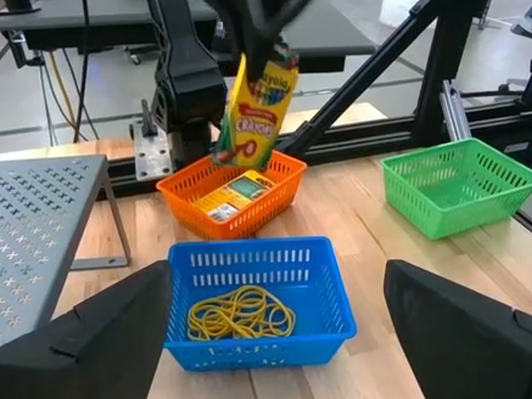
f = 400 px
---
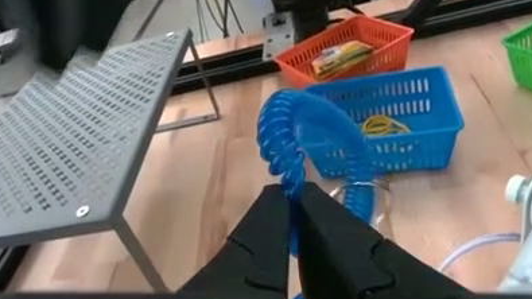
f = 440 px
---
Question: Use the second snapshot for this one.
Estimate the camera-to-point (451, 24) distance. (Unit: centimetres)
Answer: 62.0 cm.

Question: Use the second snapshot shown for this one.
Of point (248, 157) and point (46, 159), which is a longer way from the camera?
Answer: Point (248, 157).

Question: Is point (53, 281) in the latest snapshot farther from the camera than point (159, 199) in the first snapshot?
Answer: No.

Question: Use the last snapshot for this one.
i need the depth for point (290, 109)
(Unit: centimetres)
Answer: 12.0 cm.

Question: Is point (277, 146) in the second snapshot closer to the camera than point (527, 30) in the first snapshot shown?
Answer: Yes.

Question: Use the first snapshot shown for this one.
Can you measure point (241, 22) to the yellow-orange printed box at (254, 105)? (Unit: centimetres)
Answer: 8.0 cm.

